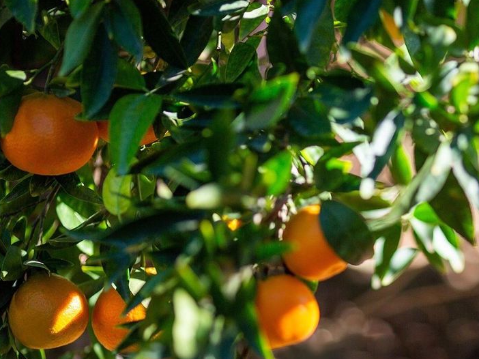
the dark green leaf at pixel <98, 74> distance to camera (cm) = 76.0
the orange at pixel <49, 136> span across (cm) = 7.0
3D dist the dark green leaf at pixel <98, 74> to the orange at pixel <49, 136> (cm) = 7.5
